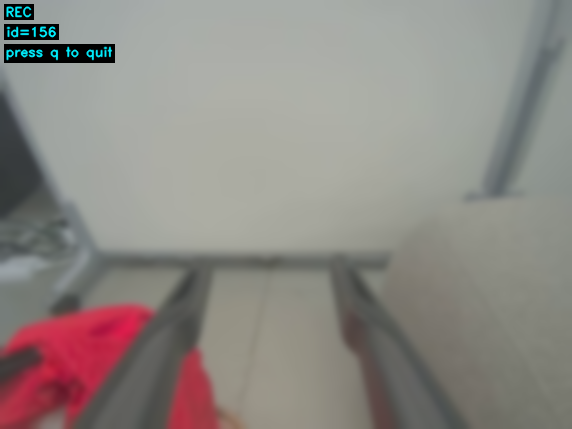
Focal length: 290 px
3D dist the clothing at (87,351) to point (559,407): 28.6 centimeters
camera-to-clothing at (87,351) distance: 18.2 centimeters
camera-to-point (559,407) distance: 17.0 centimeters
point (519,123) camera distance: 56.1 centimeters
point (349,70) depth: 52.0 centimeters
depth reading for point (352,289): 9.2 centimeters
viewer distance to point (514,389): 19.3 centimeters
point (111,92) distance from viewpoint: 54.5 centimeters
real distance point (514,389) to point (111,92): 69.5 centimeters
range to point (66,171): 64.0 centimeters
